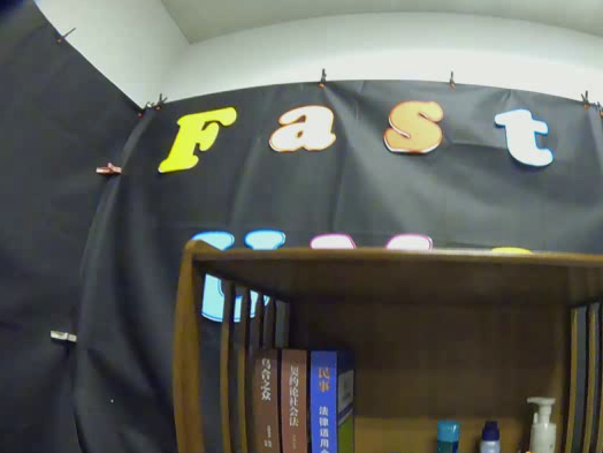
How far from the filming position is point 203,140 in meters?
1.48

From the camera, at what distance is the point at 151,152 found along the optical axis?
1.52 meters

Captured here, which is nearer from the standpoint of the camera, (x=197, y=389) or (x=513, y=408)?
(x=197, y=389)

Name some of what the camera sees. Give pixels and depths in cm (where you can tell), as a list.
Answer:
- pump dispenser (542, 428): 41.3 cm
- wooden cabinet (432, 284)

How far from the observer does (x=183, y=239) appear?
1.24 metres

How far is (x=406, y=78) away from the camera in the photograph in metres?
1.53

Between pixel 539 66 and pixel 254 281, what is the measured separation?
1.79 m

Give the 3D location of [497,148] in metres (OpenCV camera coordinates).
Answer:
(0.659, -0.353, 1.196)

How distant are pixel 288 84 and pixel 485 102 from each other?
0.83 m

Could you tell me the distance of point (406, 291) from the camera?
516 millimetres

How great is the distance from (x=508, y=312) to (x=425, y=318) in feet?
0.51

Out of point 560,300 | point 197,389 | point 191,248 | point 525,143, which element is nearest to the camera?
point 197,389

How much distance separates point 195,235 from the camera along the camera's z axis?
1.24m

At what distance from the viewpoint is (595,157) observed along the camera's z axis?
1.07m

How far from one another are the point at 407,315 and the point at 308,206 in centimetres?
66.0

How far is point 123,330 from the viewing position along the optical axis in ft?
3.77

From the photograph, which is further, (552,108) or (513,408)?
(552,108)

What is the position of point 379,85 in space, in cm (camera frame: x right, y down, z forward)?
(27.0, -69.4, 148.9)
